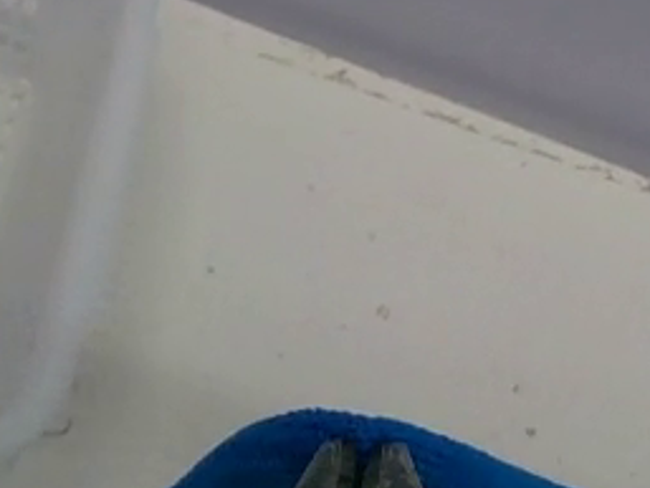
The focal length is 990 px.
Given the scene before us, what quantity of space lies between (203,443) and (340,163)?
0.613 feet

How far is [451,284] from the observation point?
571 millimetres

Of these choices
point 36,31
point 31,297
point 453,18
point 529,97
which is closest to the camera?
point 31,297

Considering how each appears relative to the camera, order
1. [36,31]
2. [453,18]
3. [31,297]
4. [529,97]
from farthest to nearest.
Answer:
1. [529,97]
2. [453,18]
3. [36,31]
4. [31,297]

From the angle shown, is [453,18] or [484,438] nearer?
[484,438]

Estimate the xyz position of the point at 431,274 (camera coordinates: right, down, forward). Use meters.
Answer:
(0.062, 0.018, 0.569)

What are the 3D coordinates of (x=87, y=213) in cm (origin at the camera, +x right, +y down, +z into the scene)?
(-9.2, -1.1, 39.8)

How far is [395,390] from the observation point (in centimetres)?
52.9

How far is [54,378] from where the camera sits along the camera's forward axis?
36.6 cm

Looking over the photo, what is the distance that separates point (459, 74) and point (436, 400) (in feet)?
0.704

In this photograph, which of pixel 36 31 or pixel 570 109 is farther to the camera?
pixel 570 109

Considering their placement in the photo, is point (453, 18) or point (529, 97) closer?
point (453, 18)

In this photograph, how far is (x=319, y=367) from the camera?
1.705 ft

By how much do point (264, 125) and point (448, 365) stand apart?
6.77 inches

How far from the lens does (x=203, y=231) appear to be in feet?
1.741

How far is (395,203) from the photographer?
1.907 feet

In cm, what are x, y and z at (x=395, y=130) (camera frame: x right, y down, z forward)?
(4.4, -6.9, 60.4)

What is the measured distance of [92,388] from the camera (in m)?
0.474

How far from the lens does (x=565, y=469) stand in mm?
544

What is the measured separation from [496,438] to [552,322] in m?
0.088

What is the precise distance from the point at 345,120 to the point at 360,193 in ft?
0.161

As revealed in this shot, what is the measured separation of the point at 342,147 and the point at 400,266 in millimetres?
79

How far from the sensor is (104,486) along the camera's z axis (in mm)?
457
